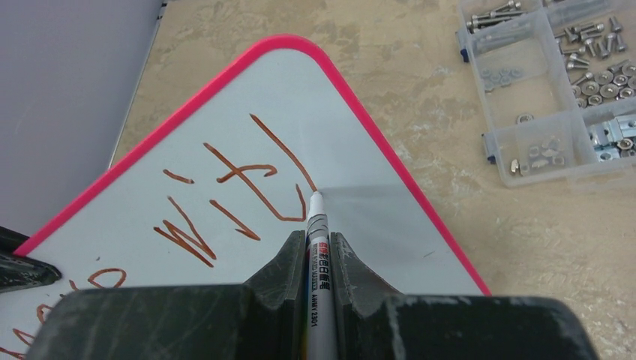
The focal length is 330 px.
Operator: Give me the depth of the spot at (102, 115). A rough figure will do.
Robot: 25in
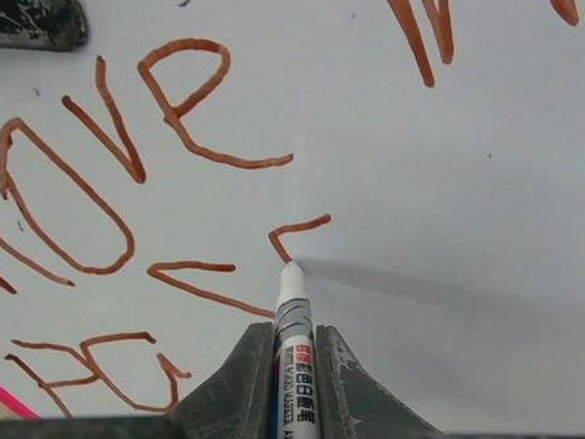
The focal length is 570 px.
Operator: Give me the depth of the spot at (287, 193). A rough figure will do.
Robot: 7in
